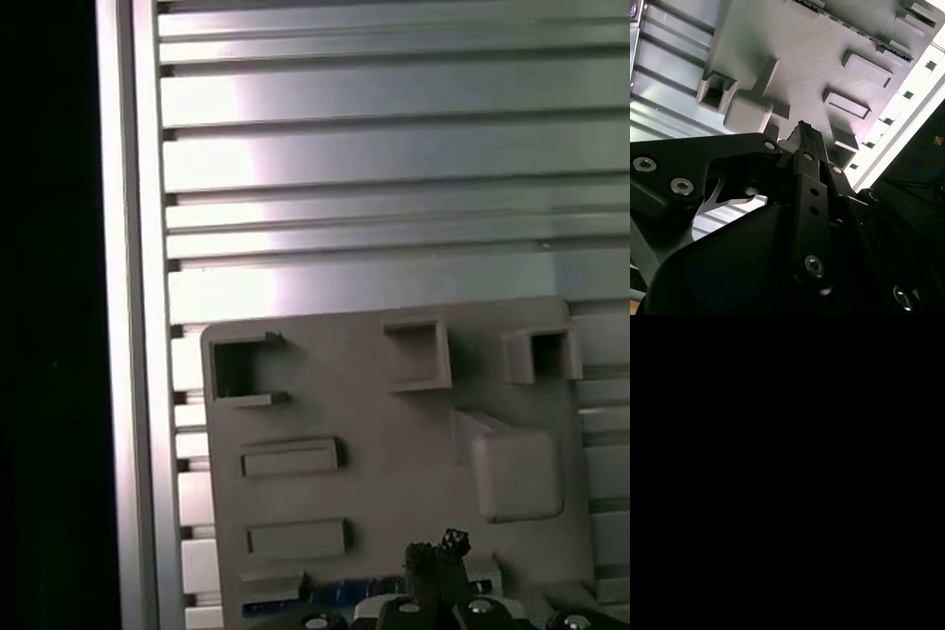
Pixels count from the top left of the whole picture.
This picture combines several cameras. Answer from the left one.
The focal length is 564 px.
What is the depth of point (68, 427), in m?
1.11
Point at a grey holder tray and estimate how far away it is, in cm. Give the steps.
Pixel: (374, 426)
Edge pixels: (212, 479), (584, 448)
Span in the image = sqrt((584 - 212)^2 + (479 - 448)^2) = 373 px
Physical span ≈ 21.8 cm
Distance = focal length * physical span / span in the image = 564 * 21.8 / 373 = 33.0 cm
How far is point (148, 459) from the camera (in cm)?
33.3
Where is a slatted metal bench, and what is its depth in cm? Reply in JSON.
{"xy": [415, 185], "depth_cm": 33.8}
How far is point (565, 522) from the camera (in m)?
0.33
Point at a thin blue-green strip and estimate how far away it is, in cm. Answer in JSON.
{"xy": [352, 591], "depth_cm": 31.3}
